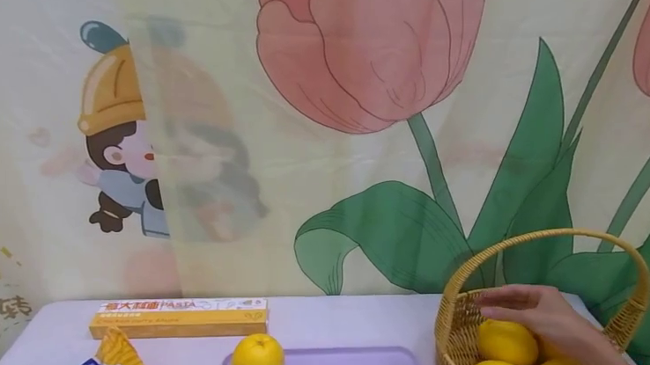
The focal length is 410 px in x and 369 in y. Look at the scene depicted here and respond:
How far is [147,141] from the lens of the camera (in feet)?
2.022

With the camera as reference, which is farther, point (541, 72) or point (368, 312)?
point (368, 312)

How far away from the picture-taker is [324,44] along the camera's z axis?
1.848 feet

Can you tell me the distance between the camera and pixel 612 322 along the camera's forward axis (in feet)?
1.849

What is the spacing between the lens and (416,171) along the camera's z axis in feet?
2.195

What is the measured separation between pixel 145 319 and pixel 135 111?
36.0cm

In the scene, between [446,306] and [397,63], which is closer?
[446,306]

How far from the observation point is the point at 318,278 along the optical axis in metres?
0.749

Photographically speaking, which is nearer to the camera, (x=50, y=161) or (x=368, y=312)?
(x=50, y=161)

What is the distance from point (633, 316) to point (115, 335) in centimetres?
71.6

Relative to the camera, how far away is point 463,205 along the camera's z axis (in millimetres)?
708

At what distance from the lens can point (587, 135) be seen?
27.25 inches

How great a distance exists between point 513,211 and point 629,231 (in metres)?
0.197

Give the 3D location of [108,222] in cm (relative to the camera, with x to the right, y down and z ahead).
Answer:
(-35.4, 7.5, 67.1)

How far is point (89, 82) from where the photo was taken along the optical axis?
57.4 cm

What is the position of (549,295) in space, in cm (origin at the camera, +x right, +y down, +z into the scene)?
(29.8, 16.7, 53.5)

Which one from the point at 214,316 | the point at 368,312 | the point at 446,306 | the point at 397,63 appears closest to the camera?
the point at 446,306

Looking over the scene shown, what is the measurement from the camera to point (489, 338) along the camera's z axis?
571 mm

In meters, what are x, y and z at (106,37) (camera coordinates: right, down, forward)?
(-0.277, -0.201, 0.557)

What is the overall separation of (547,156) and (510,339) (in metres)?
0.312

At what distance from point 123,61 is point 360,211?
412 mm

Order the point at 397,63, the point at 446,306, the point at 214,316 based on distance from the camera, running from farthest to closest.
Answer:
the point at 214,316 > the point at 397,63 > the point at 446,306

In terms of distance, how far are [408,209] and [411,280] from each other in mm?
182
